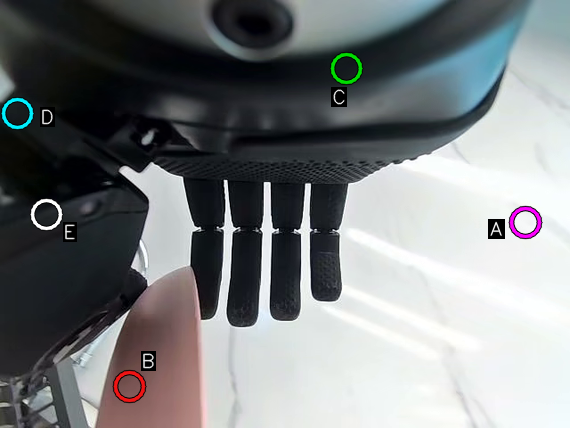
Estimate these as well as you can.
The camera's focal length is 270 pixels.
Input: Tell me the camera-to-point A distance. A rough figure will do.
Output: 47 centimeters from the camera.
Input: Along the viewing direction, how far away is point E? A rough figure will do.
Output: Depth: 6 centimeters.
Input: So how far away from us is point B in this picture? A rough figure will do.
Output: Close to 8 centimeters.
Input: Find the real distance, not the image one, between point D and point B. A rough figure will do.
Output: I get 8 centimeters.
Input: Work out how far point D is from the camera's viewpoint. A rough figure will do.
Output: Point D sits about 6 centimeters away.
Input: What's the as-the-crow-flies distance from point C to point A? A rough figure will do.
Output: Around 59 centimeters, point to point.
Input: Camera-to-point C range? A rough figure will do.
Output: Estimated at 5 centimeters.
